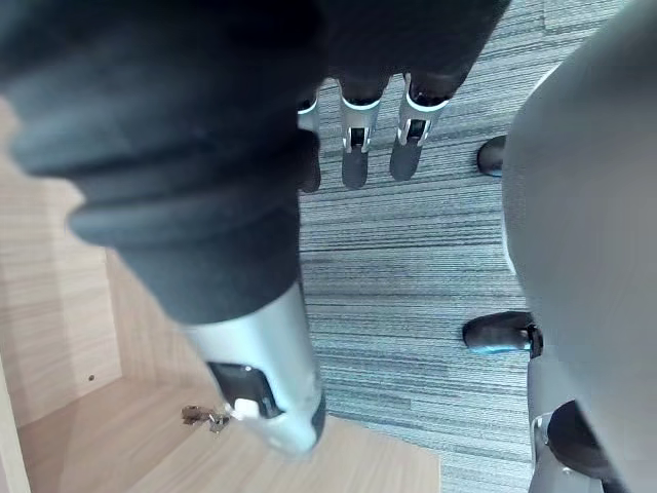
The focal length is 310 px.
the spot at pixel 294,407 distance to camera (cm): 6.3
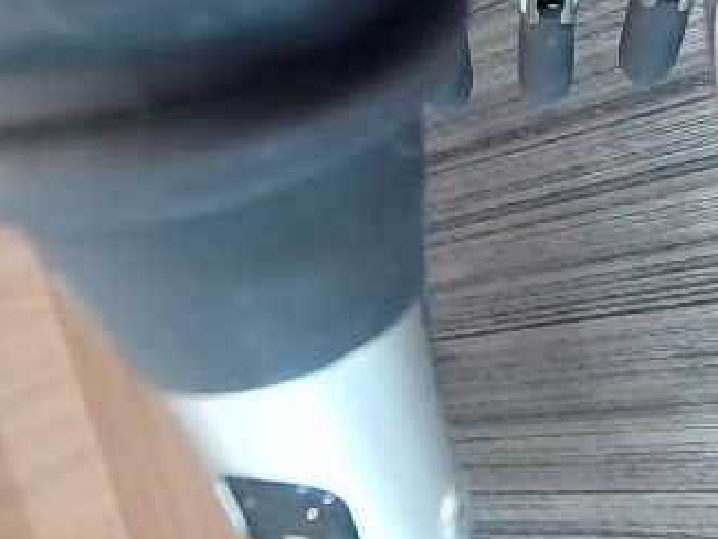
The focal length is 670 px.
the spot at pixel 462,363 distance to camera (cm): 72.4
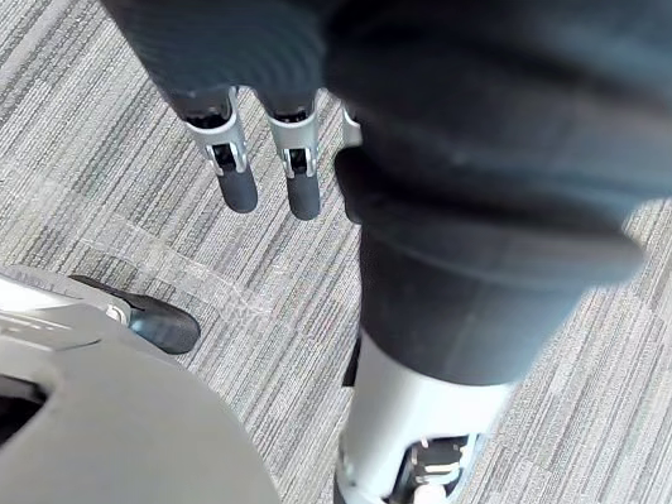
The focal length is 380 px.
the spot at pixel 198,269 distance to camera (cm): 56.3
